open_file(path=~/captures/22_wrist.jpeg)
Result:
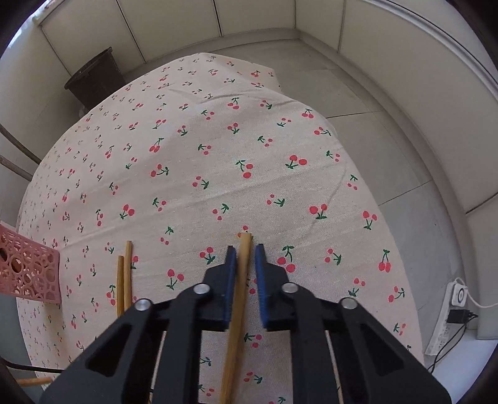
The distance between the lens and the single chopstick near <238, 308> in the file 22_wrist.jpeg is 10.9 centimeters.
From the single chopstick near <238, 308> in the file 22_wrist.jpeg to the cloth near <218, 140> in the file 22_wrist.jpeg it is 13.6 centimeters.
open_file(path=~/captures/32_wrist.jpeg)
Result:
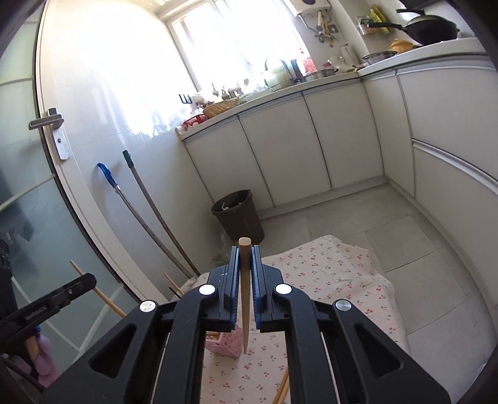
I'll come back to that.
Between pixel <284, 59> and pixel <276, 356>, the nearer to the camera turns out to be pixel <276, 356>.
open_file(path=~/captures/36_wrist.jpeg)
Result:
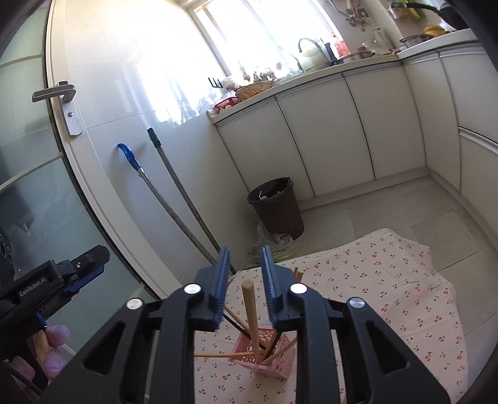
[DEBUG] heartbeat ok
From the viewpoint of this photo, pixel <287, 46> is 118.8 centimeters away.
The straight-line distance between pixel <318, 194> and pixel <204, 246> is 75.2 centimeters.
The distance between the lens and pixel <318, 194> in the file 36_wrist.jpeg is 113.4 centimeters.
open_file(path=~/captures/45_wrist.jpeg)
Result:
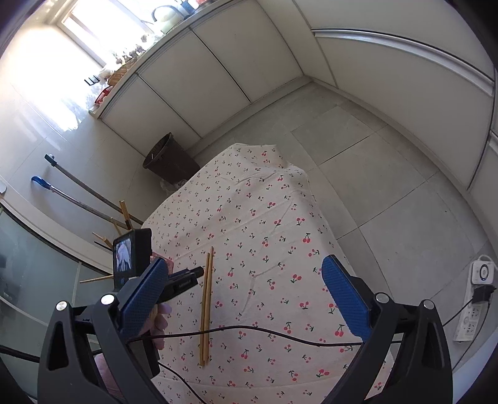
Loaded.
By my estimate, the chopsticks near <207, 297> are 33.0 centimeters from the camera.
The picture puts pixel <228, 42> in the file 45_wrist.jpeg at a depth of 77.7 centimeters.
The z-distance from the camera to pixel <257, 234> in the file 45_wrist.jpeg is 35.4 centimeters.
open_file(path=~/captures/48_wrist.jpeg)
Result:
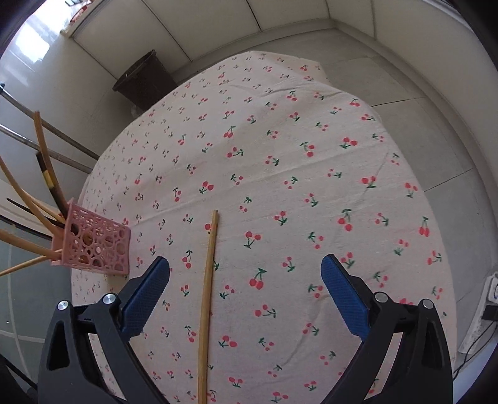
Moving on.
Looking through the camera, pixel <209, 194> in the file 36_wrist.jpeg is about 90.6 centimeters away.
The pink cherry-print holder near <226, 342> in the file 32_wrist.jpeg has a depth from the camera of 31.0 centimeters.
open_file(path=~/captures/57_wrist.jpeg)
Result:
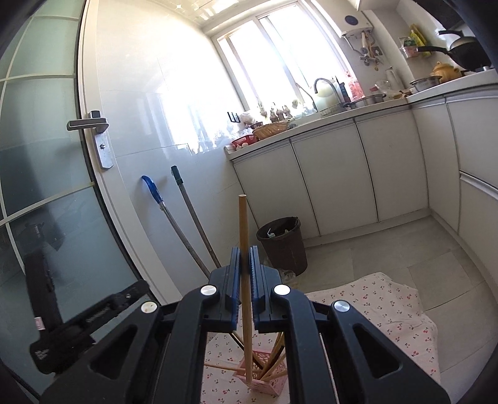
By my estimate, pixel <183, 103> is 91.7 centimeters from the camera.
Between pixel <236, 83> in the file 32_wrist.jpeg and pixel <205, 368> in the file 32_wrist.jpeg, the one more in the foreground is pixel <205, 368> in the file 32_wrist.jpeg.
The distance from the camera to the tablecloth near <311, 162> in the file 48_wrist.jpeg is 16.7 centimeters.
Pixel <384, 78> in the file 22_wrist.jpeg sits 39.1 centimeters from the camera.
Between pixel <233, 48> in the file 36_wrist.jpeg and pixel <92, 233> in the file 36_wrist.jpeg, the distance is 185.3 centimeters.
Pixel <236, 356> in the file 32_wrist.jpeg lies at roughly 32.7 centimeters from the camera.
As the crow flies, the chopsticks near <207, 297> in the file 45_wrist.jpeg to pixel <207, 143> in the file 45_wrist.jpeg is 113.2 centimeters.
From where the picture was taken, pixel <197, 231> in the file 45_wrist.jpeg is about 44.6 centimeters away.
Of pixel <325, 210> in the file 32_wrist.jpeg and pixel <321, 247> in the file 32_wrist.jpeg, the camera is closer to pixel <321, 247> in the file 32_wrist.jpeg.
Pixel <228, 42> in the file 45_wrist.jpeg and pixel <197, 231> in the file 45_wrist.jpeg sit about 103.0 centimeters from each other.
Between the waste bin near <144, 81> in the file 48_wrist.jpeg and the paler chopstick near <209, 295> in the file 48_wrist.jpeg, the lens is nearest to the paler chopstick.
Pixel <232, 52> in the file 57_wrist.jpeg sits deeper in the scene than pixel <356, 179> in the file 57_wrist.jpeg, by 59.2 centimeters.
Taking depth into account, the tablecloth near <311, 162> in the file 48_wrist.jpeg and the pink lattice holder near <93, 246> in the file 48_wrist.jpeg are 25.6 centimeters apart.
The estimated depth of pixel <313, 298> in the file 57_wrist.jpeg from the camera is 49.8 centimeters.
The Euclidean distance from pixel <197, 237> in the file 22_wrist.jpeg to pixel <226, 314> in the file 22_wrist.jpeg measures 7.4 centimeters.
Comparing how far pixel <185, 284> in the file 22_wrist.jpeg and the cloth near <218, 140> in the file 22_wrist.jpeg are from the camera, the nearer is pixel <185, 284> in the file 22_wrist.jpeg.
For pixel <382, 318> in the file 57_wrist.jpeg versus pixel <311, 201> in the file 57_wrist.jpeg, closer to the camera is pixel <382, 318> in the file 57_wrist.jpeg.
